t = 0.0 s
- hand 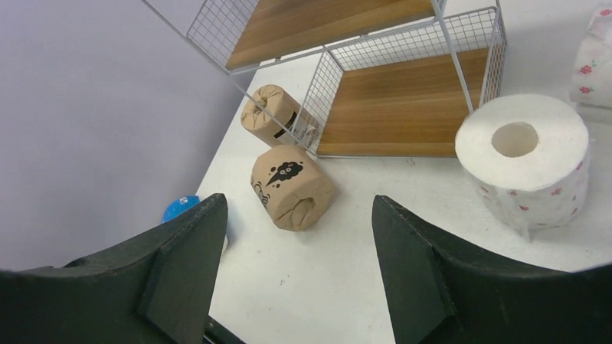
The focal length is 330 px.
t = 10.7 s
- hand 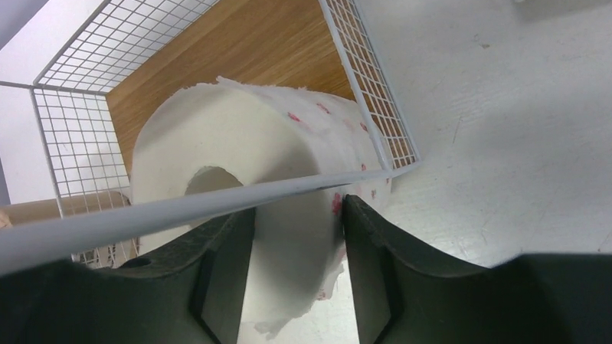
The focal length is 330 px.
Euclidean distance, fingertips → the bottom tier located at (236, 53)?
Around 181 mm to the bottom tier located at (236, 53).
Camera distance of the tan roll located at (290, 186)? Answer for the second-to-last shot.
Roughly 505 mm from the viewpoint.
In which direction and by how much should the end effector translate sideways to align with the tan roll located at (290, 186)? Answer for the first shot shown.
About 19 mm to the left, I think.
